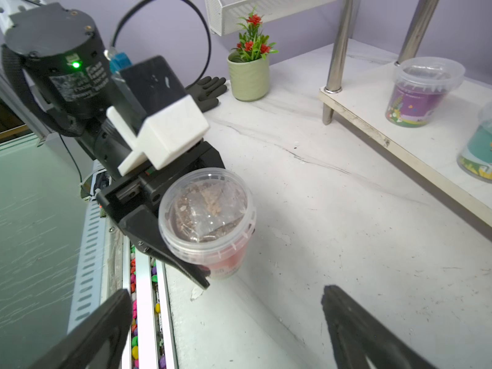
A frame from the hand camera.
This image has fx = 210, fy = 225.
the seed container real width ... 6.8cm
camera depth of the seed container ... 14.4cm
